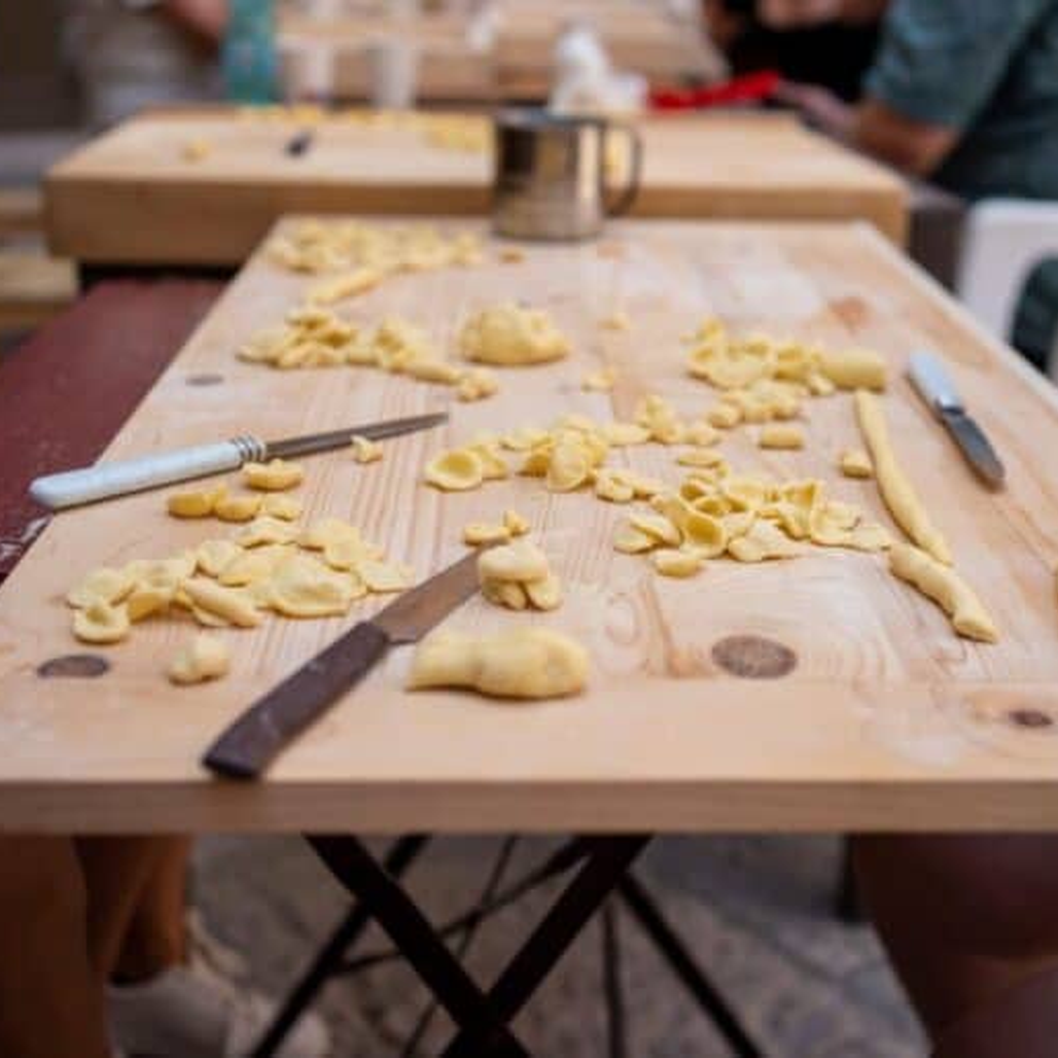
Give your best guess for how wide the rope of dough at 896,482 is.
1.6 centimetres or so.

Before I pick it up, is the metal mug wider than 20 centimetres?
No.

Estimate the piece of pasta dough at 503,663's real width, not how big it looks in the image.
Somewhere near 2.6 centimetres.

